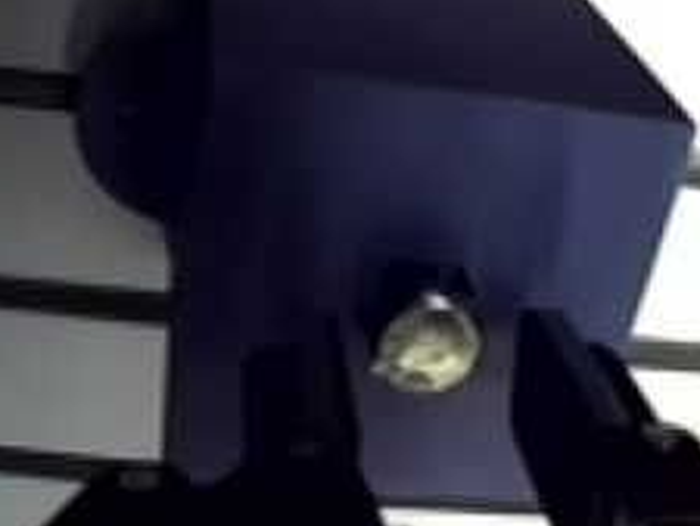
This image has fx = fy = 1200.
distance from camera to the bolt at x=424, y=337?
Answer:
7.0 inches
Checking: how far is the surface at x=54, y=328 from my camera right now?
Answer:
10.4 inches
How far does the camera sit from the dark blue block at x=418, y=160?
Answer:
6.8 inches
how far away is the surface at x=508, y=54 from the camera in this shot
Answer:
7.3 inches
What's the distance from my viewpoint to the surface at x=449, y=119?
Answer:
6.7 inches
